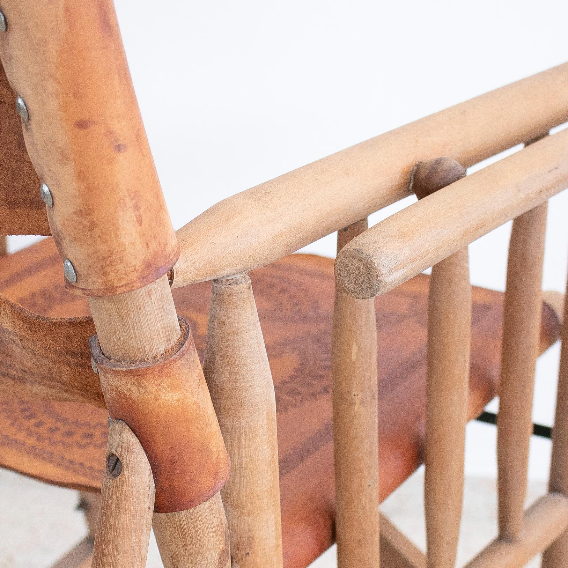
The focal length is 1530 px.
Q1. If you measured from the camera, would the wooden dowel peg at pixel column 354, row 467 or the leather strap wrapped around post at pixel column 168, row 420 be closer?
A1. the leather strap wrapped around post

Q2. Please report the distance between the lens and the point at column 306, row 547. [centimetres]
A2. approximately 79.8 cm

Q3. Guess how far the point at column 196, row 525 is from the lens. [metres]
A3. approximately 0.662 m

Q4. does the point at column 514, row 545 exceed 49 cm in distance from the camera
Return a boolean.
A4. true

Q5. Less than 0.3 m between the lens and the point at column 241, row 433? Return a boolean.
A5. false

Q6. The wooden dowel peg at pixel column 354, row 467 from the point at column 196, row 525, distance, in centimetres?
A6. approximately 12.7 cm

